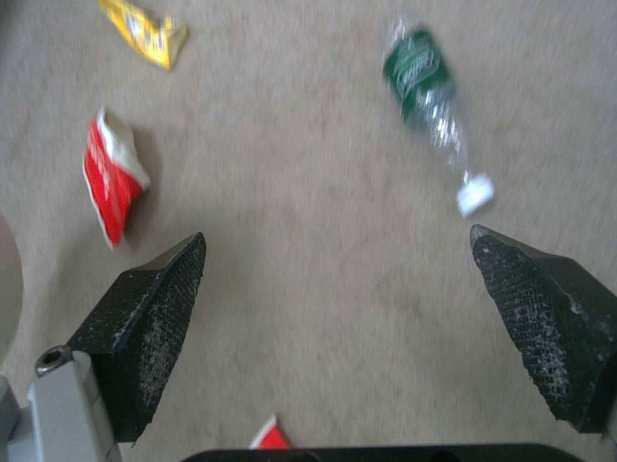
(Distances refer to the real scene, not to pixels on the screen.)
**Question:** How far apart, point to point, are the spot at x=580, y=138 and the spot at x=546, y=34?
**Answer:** 8.6 centimeters

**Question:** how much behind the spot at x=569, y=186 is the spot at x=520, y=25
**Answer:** 4.2 centimeters

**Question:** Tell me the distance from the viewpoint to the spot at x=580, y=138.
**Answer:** 27.4 centimeters

